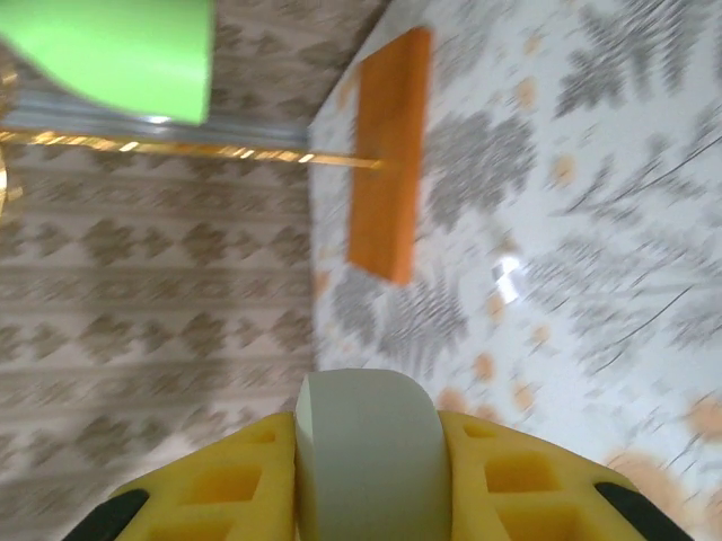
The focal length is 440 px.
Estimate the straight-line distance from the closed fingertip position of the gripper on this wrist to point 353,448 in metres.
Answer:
0.022

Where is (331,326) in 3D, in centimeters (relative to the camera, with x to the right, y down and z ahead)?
(-4.5, 7.6, 59.9)

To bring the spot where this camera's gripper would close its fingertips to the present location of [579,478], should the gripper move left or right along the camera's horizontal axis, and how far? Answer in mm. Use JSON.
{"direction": "right", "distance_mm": 30}

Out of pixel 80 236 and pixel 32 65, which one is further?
pixel 80 236

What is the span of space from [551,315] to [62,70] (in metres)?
0.308

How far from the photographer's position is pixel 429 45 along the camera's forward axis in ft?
1.170

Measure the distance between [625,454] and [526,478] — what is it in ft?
0.553

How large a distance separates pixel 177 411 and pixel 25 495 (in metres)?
0.204

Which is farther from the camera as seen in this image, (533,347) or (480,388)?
(480,388)

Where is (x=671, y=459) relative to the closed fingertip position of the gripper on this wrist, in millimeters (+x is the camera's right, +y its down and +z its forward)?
(127, 44, 89)

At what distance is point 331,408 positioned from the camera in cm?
7.7

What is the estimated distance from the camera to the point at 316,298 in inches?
26.12

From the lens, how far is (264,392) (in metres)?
0.706

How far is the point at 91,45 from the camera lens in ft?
0.777

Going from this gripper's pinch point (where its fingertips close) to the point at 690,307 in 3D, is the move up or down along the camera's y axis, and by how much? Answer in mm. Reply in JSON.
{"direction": "up", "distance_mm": 21}

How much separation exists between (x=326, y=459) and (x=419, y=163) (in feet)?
1.083

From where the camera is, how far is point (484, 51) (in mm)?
296

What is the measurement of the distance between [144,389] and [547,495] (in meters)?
0.693

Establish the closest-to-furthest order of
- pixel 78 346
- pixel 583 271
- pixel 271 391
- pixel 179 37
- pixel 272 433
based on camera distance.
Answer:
pixel 272 433 → pixel 583 271 → pixel 179 37 → pixel 78 346 → pixel 271 391

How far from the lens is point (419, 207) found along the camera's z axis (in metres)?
0.378

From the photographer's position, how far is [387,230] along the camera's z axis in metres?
0.400

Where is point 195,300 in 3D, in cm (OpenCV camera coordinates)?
(-26.2, 4.7, 68.3)

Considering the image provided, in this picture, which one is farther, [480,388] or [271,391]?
[271,391]

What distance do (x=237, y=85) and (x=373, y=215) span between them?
0.332 m

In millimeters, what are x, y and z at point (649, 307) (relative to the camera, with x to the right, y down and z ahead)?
(125, 16, 191)

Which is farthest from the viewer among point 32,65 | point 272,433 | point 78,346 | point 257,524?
point 78,346

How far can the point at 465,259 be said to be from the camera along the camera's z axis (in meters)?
0.317
